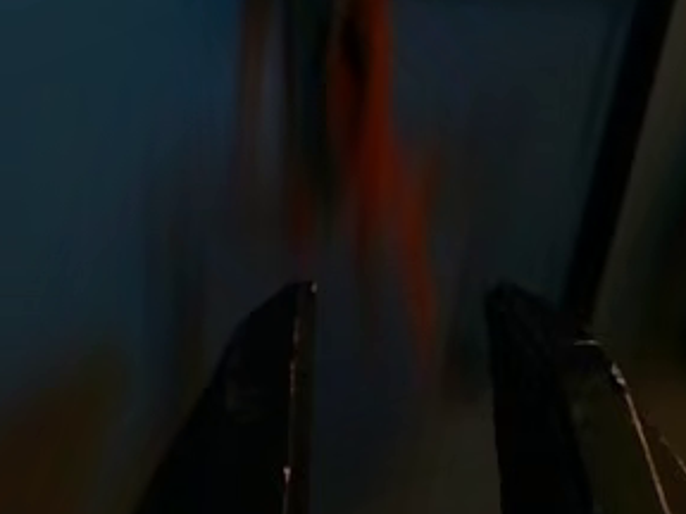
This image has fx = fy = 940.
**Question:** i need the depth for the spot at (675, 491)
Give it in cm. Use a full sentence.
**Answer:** The spot at (675, 491) lies at roughly 7.8 cm from the camera.

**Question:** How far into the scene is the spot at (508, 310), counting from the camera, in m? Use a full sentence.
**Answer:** The spot at (508, 310) sits 0.101 m from the camera.

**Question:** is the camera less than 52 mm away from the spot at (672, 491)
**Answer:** Nope.

